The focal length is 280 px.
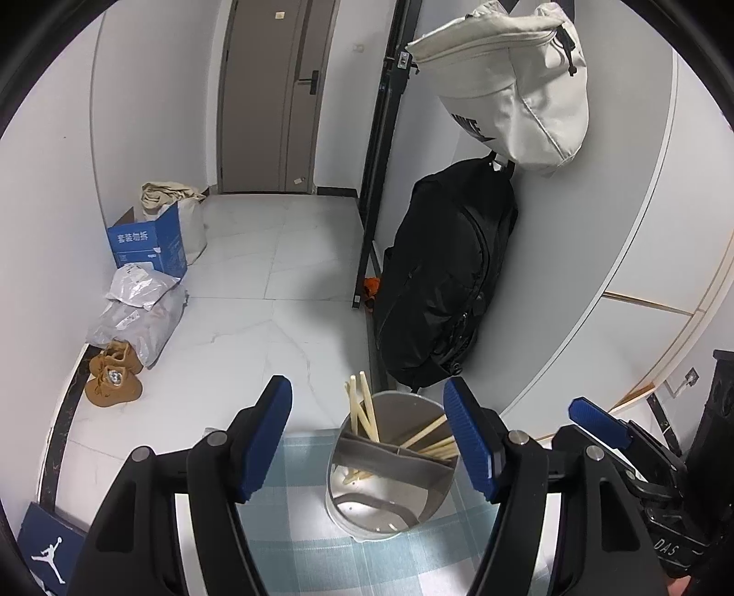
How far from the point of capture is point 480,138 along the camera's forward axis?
32.5cm

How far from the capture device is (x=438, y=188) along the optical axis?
427 millimetres

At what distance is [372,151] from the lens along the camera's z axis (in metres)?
1.82

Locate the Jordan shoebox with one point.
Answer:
[51,550]

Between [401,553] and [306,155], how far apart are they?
242.2cm

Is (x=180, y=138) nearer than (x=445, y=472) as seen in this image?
No

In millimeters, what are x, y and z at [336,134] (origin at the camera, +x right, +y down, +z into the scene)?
(-239, -1425, 1920)

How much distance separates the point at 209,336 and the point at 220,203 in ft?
4.77

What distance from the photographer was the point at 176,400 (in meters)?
0.74

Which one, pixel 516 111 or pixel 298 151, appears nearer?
pixel 516 111

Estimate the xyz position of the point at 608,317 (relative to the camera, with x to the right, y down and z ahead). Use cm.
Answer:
(36.2, 0.7, 30.9)

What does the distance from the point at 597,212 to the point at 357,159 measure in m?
2.21

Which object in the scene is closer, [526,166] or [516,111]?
[516,111]

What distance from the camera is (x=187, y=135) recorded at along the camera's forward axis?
136.1cm

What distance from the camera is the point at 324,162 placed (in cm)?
208.4

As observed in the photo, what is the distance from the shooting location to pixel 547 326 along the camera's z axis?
35.3cm

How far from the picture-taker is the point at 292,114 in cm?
174.9

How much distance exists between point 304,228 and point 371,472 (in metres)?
1.69
